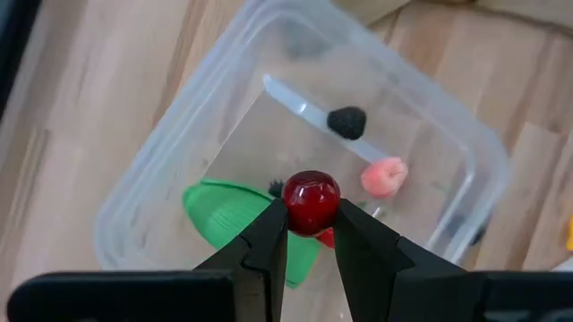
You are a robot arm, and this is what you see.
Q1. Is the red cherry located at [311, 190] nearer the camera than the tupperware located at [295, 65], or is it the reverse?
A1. the red cherry

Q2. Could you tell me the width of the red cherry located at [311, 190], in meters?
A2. 0.018 meters

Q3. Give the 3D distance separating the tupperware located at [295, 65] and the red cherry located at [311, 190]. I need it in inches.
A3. 5.4 inches

